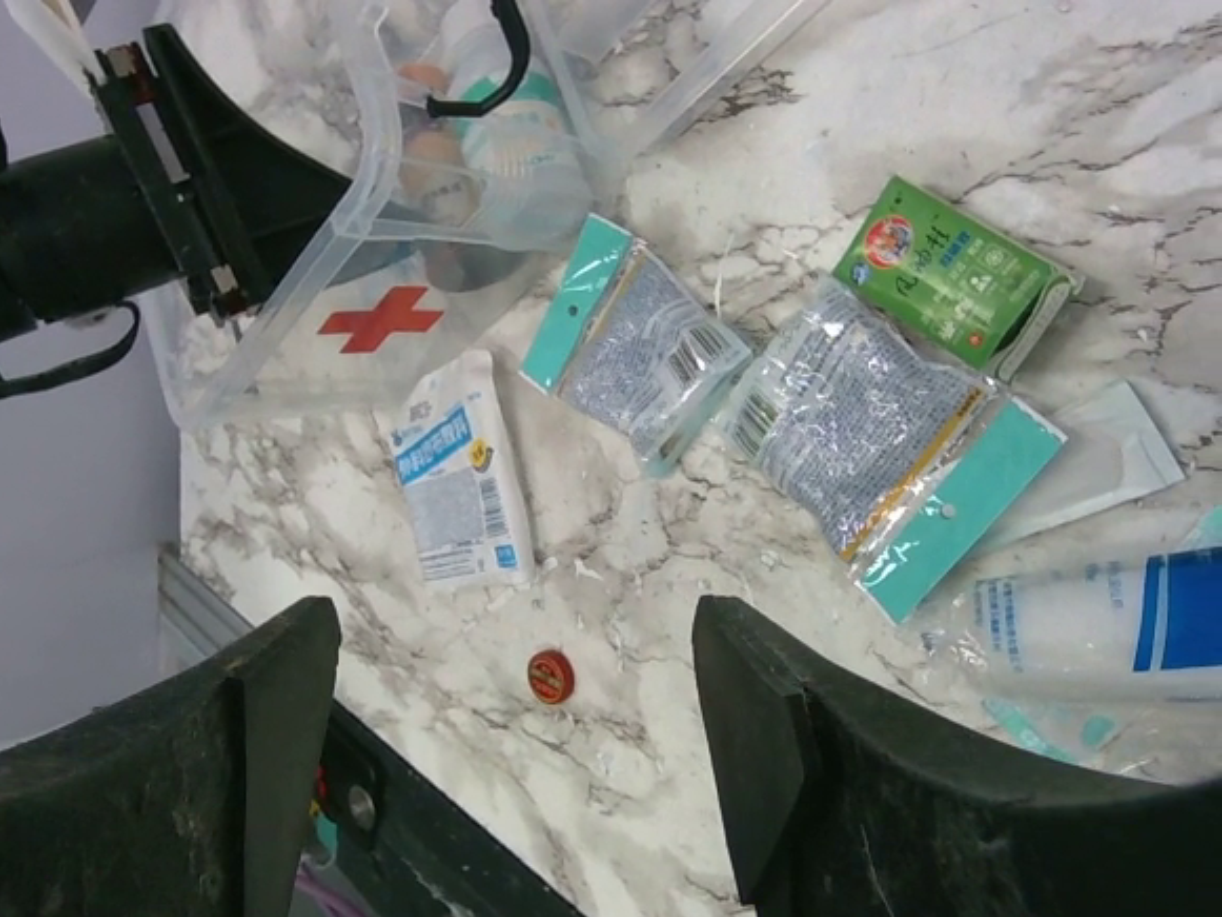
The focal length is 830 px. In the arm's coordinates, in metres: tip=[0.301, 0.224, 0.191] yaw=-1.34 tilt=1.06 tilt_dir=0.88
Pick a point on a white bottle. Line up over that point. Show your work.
White bottle: at (1122, 629)
Where the gripper would land: (905, 525)
Error right in the image ≈ 0.066 m
Error up in the image ≈ -0.018 m
Image right, in the arm's axes = (cos(yaw), sin(yaw)) = (cos(-1.34), sin(-1.34)) = (0.229, -0.973)
Image up, in the arm's axes = (-sin(yaw), cos(yaw)) = (0.973, 0.229)
Move = error right × image right + error up × image up = 0.066 × (0.229, -0.973) + (-0.018) × (0.973, 0.229) = (-0.002, -0.068) m
Goal = tip + move = (0.301, 0.224) + (-0.002, -0.068) = (0.299, 0.156) m
Length of the move = √((-0.002)² + (-0.068)²) = 0.068 m
Already lined up (within 0.02 m)? 0.068 ≥ 0.02, so no
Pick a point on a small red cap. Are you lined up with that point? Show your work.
Small red cap: at (552, 671)
Where the gripper would land: (905, 525)
Error right in the image ≈ -0.170 m
Error up in the image ≈ -0.088 m
Image right, in the arm's axes = (cos(yaw), sin(yaw)) = (cos(-1.34), sin(-1.34)) = (0.229, -0.973)
Image up, in the arm's axes = (-sin(yaw), cos(yaw)) = (0.973, 0.229)
Move = error right × image right + error up × image up = -0.170 × (0.229, -0.973) + (-0.088) × (0.973, 0.229) = (-0.125, 0.145) m
Goal = tip + move = (0.301, 0.224) + (-0.125, 0.145) = (0.176, 0.369) m
Length of the move = √((-0.125)² + 0.145²) = 0.191 m
Lined up (within 0.02 m)? 0.191 ≥ 0.02, so no
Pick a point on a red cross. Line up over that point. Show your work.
Red cross: at (392, 316)
Where the gripper would land: (905, 525)
Error right in the image ≈ -0.209 m
Error up in the image ≈ 0.079 m
Image right, in the arm's axes = (cos(yaw), sin(yaw)) = (cos(-1.34), sin(-1.34)) = (0.229, -0.973)
Image up, in the arm's axes = (-sin(yaw), cos(yaw)) = (0.973, 0.229)
Move = error right × image right + error up × image up = -0.209 × (0.229, -0.973) + 0.079 × (0.973, 0.229) = (0.029, 0.221) m
Goal = tip + move = (0.301, 0.224) + (0.029, 0.221) = (0.330, 0.445) m
Length of the move = √(0.029² + 0.221²) = 0.223 m
Already lined up (within 0.02 m)? 0.223 ≥ 0.02, so no
